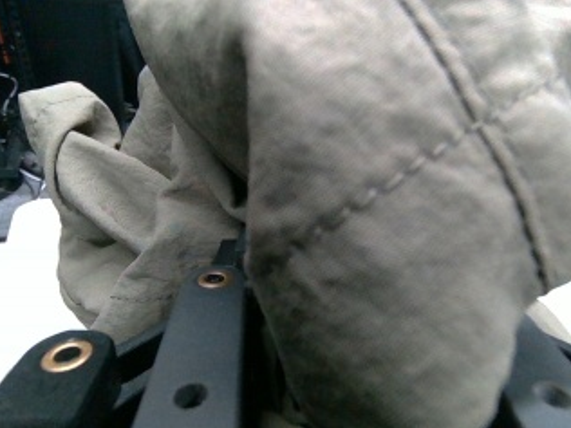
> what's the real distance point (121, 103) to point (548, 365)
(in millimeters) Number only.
1807
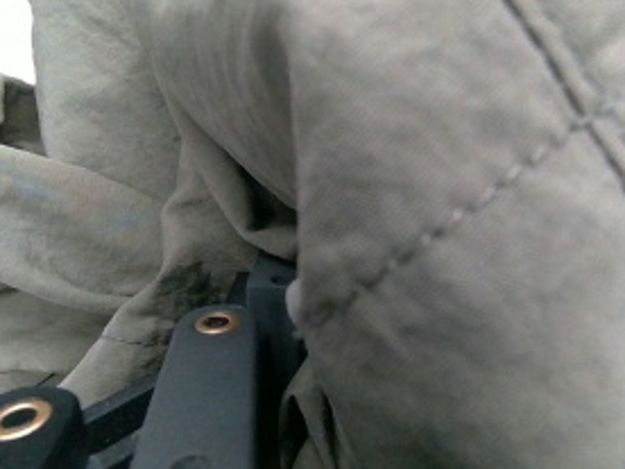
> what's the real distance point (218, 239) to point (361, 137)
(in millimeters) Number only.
57
